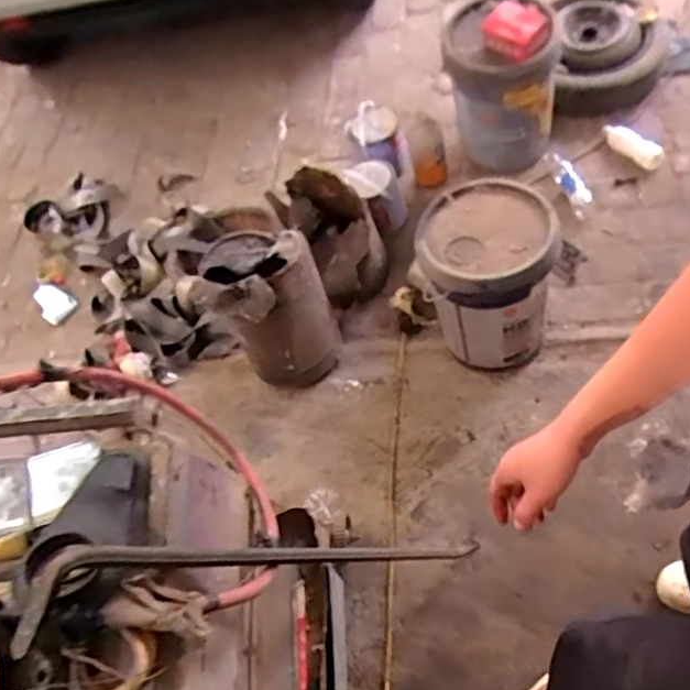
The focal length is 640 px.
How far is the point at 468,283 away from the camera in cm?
131.8

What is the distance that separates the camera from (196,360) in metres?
1.718

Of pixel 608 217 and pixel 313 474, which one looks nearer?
pixel 313 474

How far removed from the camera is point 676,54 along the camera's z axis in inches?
76.47

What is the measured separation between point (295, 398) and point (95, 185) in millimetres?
947

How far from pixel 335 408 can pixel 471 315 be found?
0.412 meters

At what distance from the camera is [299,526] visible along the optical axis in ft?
3.285

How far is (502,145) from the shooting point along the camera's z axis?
1814 mm

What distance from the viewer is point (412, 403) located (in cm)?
155.3

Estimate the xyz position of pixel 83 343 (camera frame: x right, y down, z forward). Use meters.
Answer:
(-0.701, 0.008, 1.888)

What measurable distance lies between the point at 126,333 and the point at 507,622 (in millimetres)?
1174

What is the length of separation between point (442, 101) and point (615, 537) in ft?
4.881

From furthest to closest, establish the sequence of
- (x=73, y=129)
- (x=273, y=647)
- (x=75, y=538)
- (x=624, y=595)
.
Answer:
(x=73, y=129)
(x=624, y=595)
(x=273, y=647)
(x=75, y=538)

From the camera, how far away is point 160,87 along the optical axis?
6.934 feet

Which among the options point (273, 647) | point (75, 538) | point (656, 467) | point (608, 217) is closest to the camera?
point (75, 538)

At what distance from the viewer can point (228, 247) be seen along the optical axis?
1491 mm

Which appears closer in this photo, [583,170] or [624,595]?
[624,595]

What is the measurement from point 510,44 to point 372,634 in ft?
4.702

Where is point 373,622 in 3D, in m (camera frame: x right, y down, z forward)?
(0.061, 0.596, 1.322)

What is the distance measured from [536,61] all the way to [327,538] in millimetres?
1268

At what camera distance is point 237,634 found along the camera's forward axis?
2.863ft

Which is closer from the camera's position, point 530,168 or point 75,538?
point 75,538

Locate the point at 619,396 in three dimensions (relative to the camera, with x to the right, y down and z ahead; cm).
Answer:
(22.8, 4.3, 50.4)
